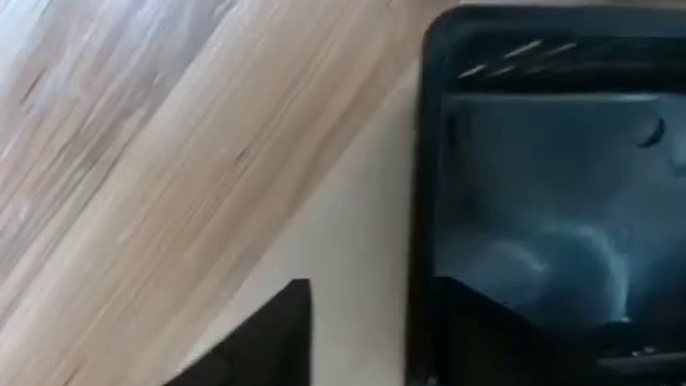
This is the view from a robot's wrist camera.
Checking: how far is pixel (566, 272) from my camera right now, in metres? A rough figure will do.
0.15 metres
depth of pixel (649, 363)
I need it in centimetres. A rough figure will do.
16 centimetres
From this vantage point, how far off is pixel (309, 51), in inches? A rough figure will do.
5 inches
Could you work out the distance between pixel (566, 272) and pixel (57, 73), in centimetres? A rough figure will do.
14 centimetres
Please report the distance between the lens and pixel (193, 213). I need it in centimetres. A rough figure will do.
14 centimetres
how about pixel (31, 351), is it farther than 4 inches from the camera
yes
